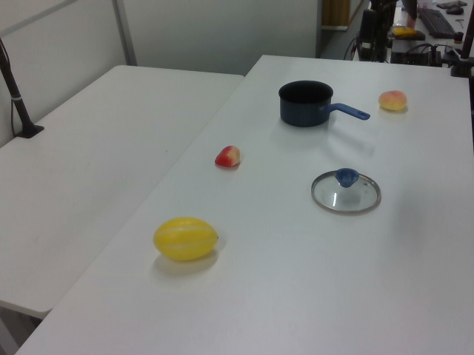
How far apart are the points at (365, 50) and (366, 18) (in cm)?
7.0
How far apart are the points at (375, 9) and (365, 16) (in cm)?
3.4
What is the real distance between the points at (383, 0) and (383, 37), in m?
0.122
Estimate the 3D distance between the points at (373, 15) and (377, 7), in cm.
3.2
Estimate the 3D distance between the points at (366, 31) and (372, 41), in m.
0.028
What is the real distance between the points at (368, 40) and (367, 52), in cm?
3.4
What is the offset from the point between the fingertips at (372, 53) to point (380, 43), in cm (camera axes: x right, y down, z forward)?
2.4, -3.0, 2.4
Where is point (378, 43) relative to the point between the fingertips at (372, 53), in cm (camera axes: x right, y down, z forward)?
2.0, -3.1, 2.6
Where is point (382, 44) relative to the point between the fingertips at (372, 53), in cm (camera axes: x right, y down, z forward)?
2.8, -2.8, 2.2
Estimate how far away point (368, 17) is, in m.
0.907
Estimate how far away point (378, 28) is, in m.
0.935
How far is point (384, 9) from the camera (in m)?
0.944
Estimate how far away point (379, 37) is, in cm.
102.3
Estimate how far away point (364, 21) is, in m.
0.914
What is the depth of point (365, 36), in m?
0.925
